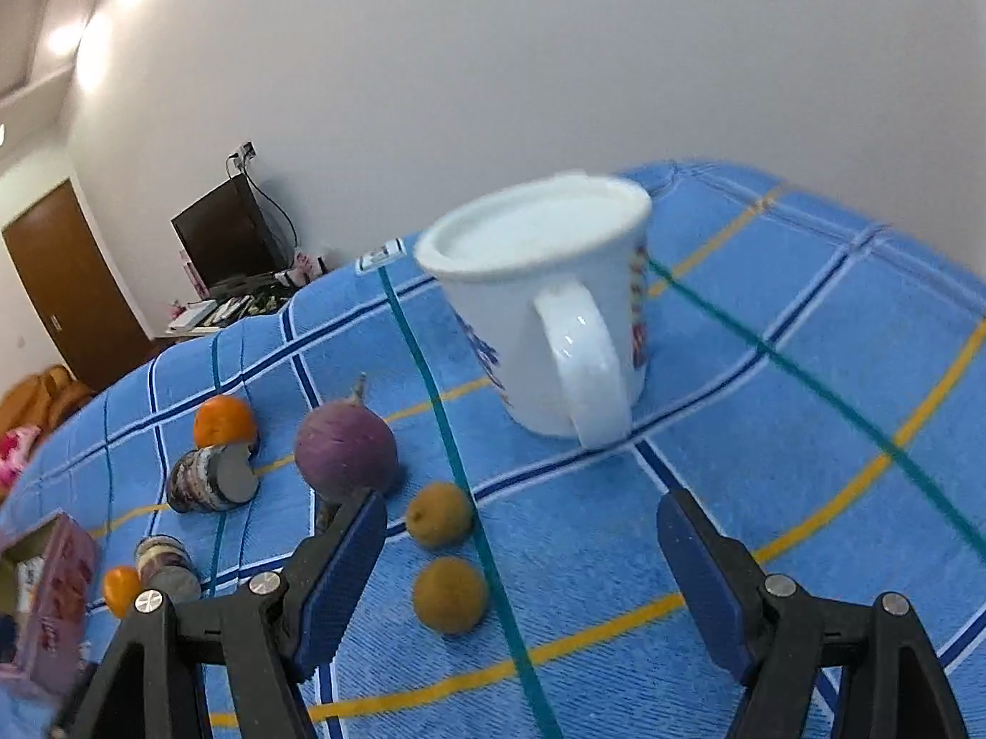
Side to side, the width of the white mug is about 7.6 cm.
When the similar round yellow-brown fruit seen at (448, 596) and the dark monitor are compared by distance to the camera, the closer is the similar round yellow-brown fruit.
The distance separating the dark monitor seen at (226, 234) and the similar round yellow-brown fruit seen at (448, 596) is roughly 198.5 cm.
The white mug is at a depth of 14.2 cm.
